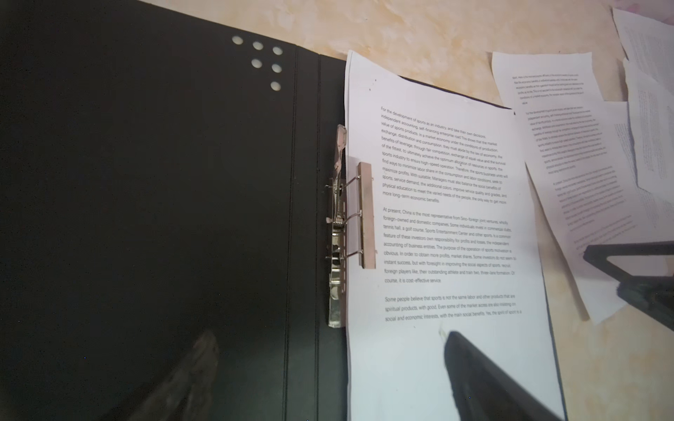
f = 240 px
[INFO] gripper advance to level with the sheet at pixel x=455, y=276: 93 mm
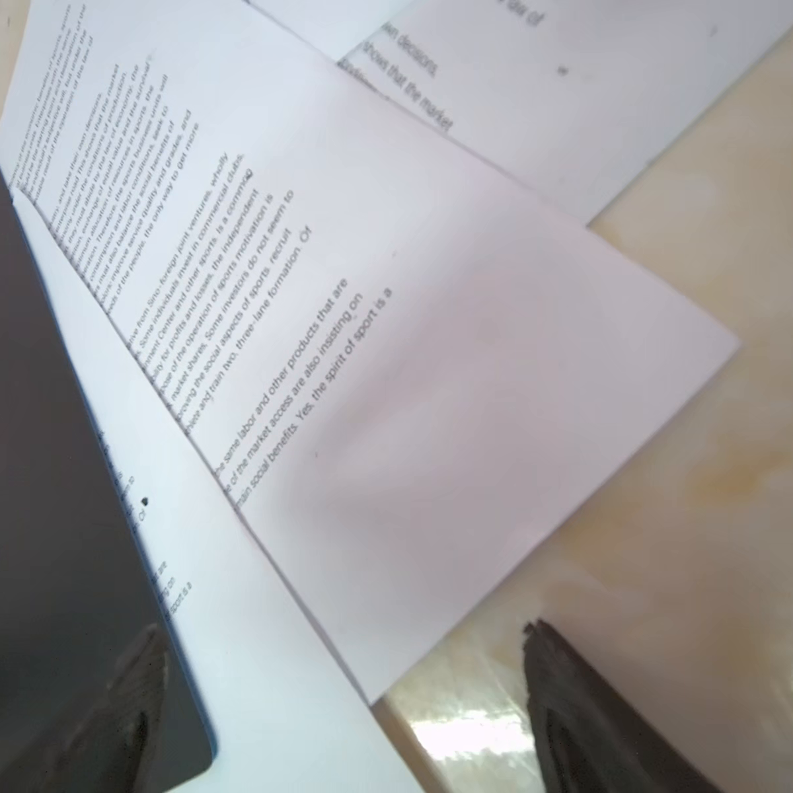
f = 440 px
[INFO] gripper advance to level with the sheet at pixel x=301, y=736: 12 mm
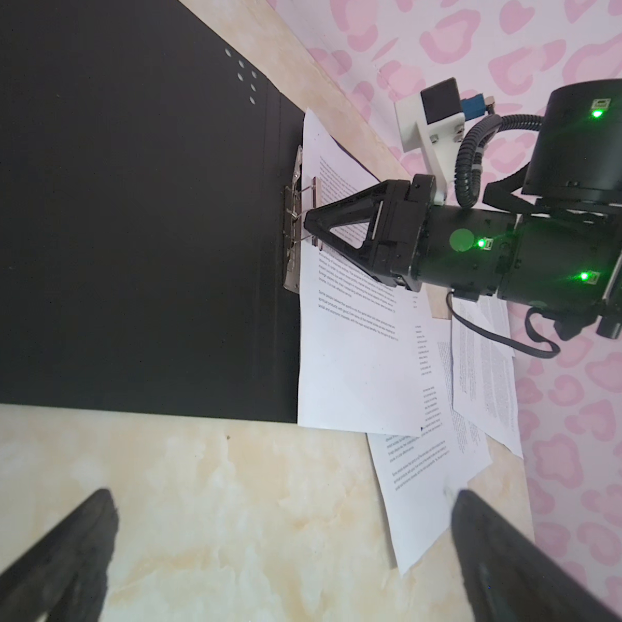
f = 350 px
[INFO] gripper advance to level with the sheet at pixel x=361, y=381: 219 mm
